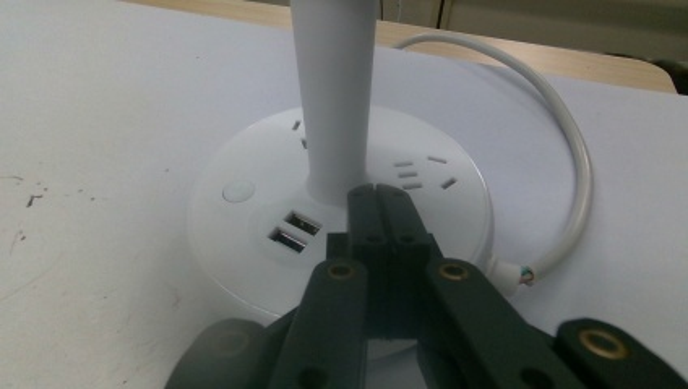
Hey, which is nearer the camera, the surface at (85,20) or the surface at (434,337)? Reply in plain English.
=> That's the surface at (434,337).
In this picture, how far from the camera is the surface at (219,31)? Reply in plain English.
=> Depth: 12.1 in.
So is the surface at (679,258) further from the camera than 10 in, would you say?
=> no
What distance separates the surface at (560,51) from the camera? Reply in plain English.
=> Approximately 12.3 in.
